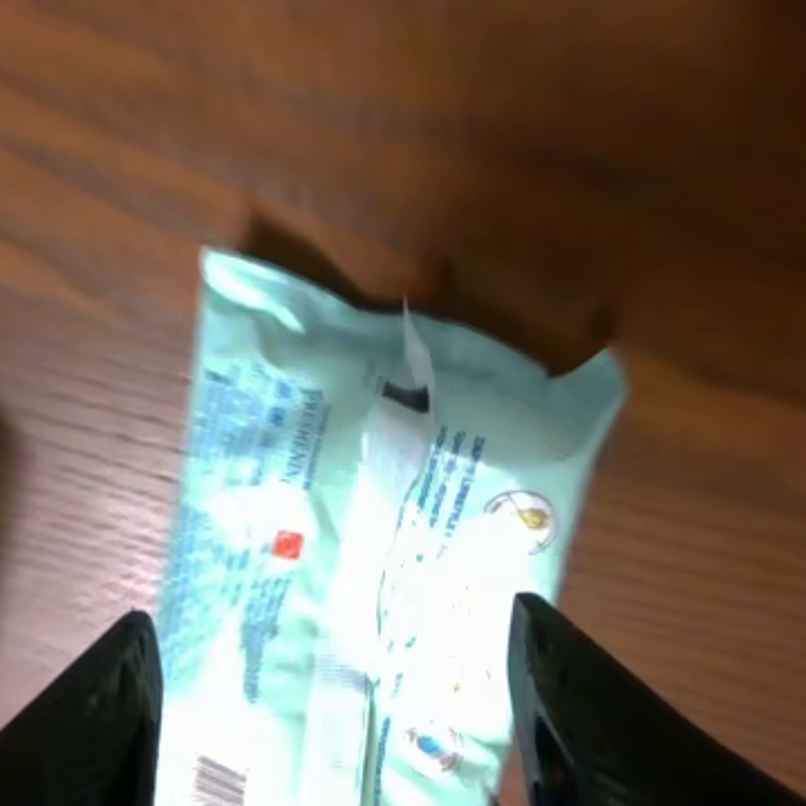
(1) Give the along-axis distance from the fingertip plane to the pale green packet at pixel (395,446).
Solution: 46 millimeters
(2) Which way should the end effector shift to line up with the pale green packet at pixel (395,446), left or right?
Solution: right
